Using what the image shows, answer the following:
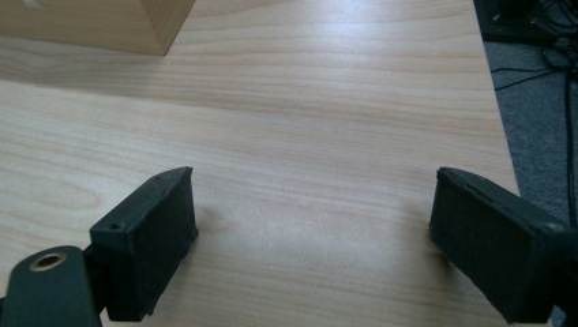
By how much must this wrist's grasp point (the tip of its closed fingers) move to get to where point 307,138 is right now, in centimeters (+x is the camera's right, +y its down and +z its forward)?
(-0.1, -1.7, 0.8)

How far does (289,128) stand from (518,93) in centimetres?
124.6

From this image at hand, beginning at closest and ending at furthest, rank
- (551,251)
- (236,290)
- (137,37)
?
(551,251) → (236,290) → (137,37)

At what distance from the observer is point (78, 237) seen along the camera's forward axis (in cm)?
10.0

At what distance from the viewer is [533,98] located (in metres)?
1.024

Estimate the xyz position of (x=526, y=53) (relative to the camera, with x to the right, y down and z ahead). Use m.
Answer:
(0.914, -0.420, 1.128)

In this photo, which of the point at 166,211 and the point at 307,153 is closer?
the point at 166,211

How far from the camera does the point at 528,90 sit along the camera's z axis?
41.01 inches

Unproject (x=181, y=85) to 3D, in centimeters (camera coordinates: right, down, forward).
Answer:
(-4.8, -3.5, 13.4)

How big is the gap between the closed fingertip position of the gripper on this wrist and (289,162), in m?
0.011

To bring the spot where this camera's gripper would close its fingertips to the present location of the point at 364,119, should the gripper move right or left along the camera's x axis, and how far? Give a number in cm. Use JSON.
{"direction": "right", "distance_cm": 2.3}

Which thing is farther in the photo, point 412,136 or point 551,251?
point 412,136

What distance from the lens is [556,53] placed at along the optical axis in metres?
1.127

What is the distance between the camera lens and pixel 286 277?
0.311 ft

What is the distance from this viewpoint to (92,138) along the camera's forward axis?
120 millimetres

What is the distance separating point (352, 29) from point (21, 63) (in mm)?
161

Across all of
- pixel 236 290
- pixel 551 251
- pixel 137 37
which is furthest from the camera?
pixel 137 37

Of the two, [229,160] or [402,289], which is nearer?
[402,289]

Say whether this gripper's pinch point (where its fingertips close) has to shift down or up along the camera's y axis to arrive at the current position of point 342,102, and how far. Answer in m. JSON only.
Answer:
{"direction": "up", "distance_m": 0.033}

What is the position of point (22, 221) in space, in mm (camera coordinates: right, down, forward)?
(-93, 20, 103)

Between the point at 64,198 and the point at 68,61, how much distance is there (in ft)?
0.240

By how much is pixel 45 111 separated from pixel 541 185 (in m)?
1.139

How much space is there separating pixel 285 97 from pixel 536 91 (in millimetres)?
1283

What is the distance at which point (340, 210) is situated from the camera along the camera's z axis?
0.347 ft

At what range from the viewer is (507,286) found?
62 millimetres

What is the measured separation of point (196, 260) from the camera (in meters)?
0.097
